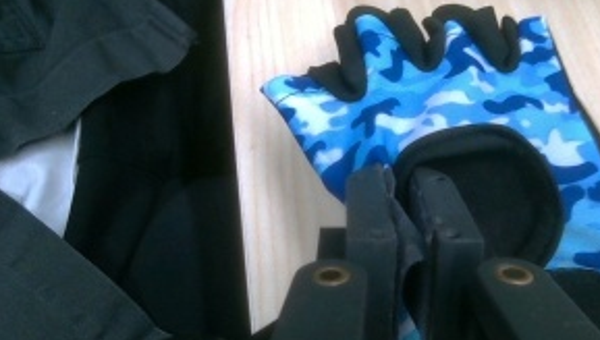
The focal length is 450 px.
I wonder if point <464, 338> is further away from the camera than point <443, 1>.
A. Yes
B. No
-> B
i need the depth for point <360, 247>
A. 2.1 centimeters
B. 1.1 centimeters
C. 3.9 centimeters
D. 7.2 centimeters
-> D
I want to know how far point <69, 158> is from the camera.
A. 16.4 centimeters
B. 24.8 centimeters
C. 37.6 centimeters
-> B
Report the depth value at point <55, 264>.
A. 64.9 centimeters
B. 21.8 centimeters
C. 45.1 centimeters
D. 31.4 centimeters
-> B
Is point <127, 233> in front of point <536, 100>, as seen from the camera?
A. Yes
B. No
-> B
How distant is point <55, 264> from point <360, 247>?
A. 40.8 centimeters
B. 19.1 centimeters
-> B
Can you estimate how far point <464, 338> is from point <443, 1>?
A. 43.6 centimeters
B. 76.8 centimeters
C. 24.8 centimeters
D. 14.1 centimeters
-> D
